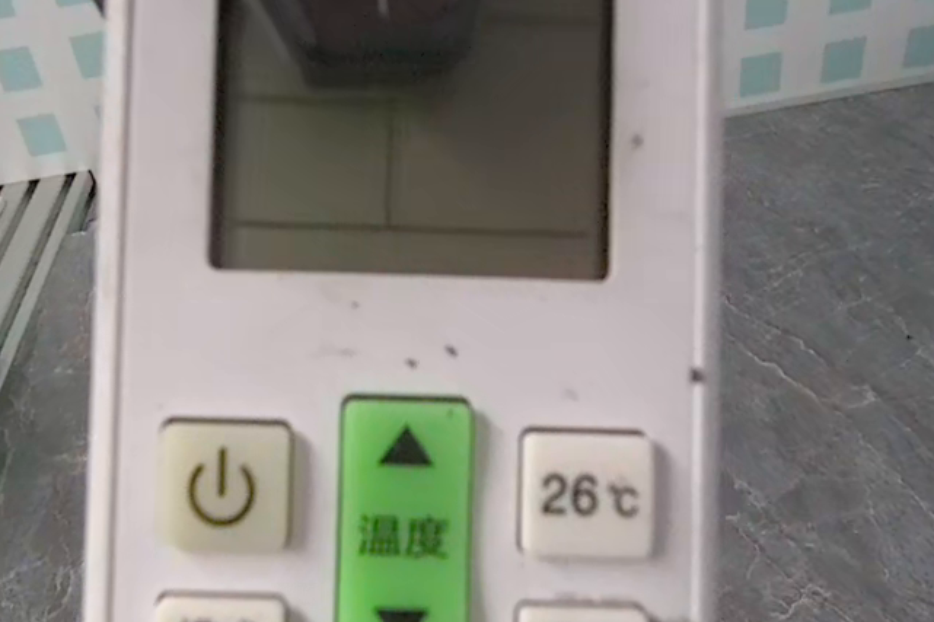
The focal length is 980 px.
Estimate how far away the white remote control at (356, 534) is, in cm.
8.5
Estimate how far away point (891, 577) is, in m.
0.382
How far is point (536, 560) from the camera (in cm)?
8.4
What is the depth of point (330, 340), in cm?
8.5
